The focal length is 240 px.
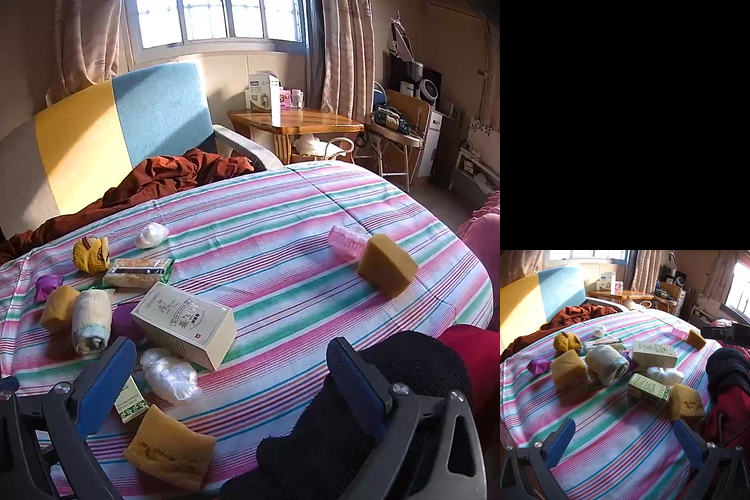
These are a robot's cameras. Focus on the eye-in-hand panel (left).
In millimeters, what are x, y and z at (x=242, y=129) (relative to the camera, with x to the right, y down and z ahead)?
(-29, -644, 1144)

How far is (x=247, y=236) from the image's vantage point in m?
0.377

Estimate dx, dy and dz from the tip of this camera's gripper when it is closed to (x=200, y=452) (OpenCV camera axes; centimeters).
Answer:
(-2.6, 11.2, 0.7)

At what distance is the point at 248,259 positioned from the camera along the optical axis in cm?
34.0

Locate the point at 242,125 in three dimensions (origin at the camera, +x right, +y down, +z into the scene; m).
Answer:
(-0.026, -0.658, 1.125)

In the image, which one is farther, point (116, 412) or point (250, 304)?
point (250, 304)

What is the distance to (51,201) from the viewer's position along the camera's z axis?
73.6cm

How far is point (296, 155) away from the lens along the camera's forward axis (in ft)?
3.293

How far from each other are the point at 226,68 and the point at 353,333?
4.524ft

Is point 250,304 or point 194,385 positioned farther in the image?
point 250,304

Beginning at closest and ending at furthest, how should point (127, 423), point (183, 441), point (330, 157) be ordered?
point (183, 441) < point (127, 423) < point (330, 157)

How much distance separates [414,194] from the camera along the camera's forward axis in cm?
163.3

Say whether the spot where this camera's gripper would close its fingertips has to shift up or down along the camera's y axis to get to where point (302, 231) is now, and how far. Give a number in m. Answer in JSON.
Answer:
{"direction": "up", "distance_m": 0.077}

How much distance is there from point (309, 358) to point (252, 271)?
14.2cm

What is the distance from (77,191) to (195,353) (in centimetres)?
95.9

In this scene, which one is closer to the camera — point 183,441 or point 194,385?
point 183,441

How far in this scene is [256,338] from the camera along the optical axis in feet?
0.804

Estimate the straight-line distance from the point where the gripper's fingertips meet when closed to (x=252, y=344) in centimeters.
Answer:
12.7

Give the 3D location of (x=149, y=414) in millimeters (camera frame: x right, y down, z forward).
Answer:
(-80, 134, 145)

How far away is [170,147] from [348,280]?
2.878ft

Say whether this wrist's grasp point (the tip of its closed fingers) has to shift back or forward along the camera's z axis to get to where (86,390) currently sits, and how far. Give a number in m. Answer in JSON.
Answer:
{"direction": "back", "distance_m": 0.069}

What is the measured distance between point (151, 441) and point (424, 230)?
54.5cm

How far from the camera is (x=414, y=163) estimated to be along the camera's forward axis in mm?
1506

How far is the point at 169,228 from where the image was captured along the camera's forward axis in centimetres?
40.5

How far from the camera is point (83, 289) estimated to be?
0.301 meters

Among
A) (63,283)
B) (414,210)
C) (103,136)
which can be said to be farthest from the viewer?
(103,136)

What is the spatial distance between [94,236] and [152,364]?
32.8 cm
